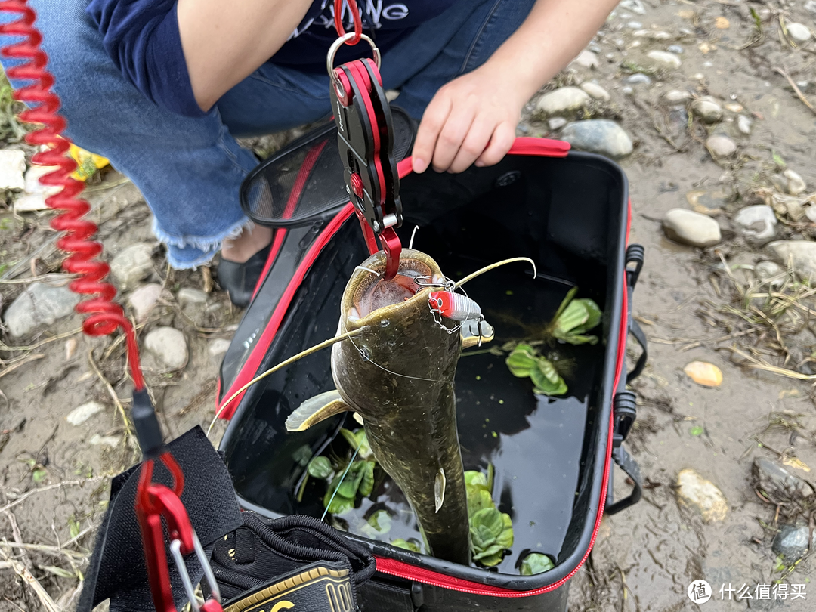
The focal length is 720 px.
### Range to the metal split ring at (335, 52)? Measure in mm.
408 millimetres, roughly.

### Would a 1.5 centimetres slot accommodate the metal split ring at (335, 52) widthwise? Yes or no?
No

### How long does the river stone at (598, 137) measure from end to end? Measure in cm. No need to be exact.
10 centimetres end to end.

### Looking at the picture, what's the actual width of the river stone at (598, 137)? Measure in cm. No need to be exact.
5 centimetres

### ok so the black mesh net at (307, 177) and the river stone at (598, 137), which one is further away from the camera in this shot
the river stone

